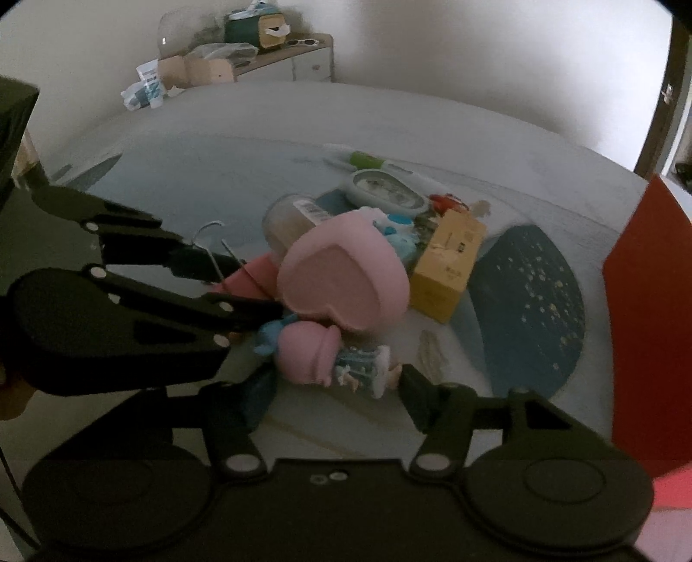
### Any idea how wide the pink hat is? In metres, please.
0.025 meters.

